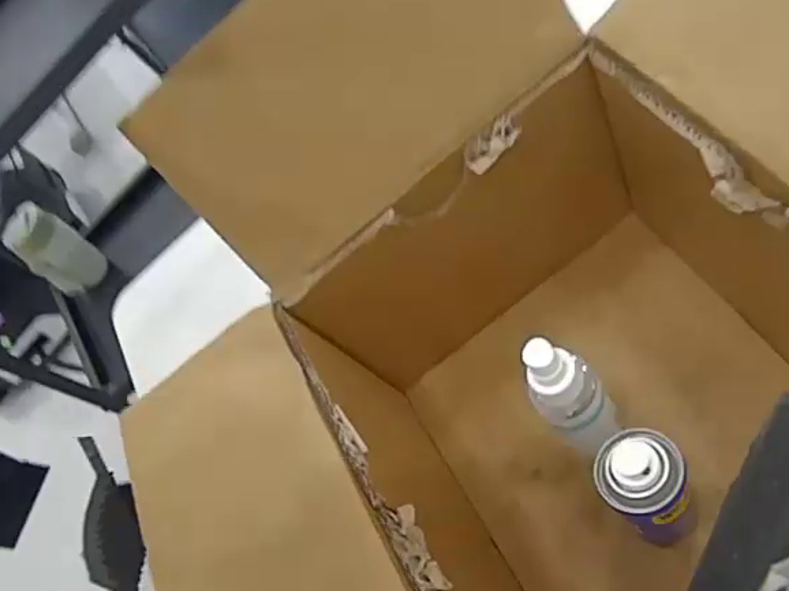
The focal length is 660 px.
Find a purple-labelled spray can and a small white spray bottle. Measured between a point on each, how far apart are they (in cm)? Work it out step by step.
Purple-labelled spray can: at (643, 474), depth: about 31.5 cm
Small white spray bottle: at (564, 388), depth: about 34.7 cm
Offset across the image: about 5.2 cm
Depth offset = 34.7 - 31.5 = 3.2 cm
Total distance = sqrt(offset across the image^2 + depth offset^2) = sqrt(5.2^2 + 3.2^2) = 6.1 cm
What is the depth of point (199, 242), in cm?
68.0
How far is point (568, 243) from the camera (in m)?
0.473
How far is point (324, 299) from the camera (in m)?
0.409
